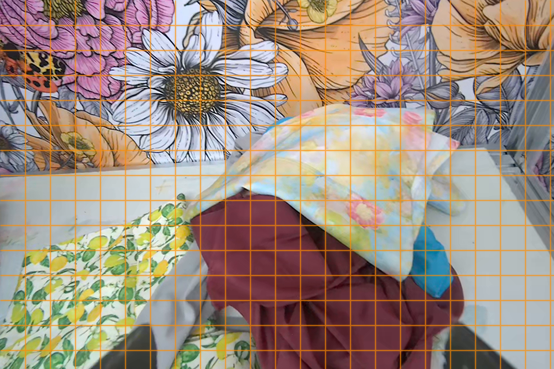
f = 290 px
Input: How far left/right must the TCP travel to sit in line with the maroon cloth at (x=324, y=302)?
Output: 2.6 cm right
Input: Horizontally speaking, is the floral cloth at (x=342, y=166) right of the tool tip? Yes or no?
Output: yes
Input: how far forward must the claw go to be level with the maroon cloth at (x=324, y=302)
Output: approximately 13.2 cm
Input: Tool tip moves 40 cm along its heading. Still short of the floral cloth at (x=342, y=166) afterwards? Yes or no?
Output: no
